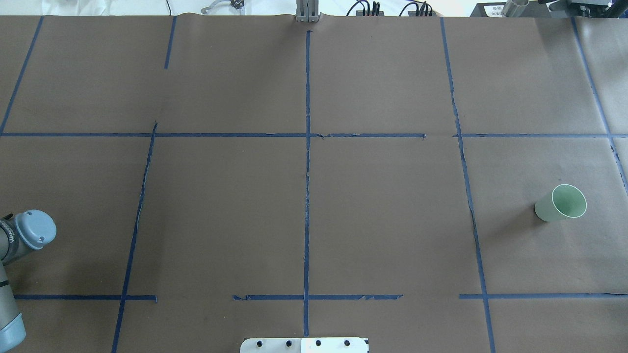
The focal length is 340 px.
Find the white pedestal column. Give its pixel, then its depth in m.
(278, 344), 0.708 m
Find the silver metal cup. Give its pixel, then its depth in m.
(512, 8), 1.074 m
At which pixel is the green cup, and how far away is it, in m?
(566, 200), 0.797 m
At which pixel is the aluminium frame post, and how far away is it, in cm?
(306, 11), 99.1 cm
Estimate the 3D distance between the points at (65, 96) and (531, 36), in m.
1.34
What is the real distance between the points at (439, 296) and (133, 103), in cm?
91.3
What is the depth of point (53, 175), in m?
0.85
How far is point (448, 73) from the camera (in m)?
0.98
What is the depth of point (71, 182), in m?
0.85
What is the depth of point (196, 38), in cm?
100.4
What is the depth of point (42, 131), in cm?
89.6
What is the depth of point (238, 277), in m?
0.77
